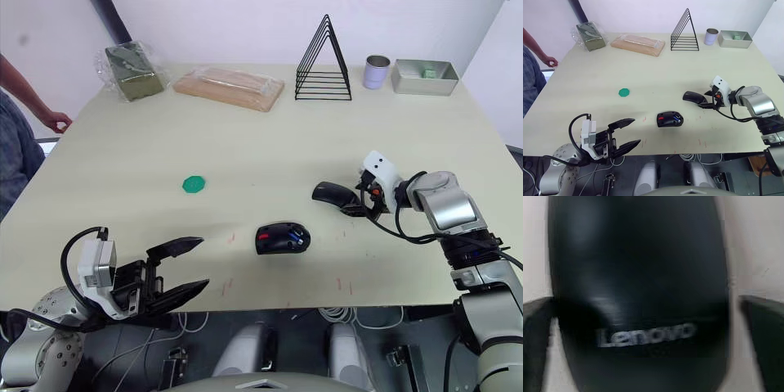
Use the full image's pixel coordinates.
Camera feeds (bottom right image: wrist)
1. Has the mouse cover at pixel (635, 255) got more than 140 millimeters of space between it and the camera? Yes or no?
No
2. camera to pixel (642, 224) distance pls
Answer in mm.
Estimated at 102 millimeters.
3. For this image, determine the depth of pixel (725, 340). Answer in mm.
It's 102 millimeters away.
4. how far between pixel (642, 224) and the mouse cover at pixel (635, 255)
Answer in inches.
Around 0.4 inches, point to point.
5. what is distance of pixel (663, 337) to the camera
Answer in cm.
It's about 9.3 centimeters away.
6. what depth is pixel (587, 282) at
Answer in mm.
The camera is 98 millimeters from pixel (587, 282).
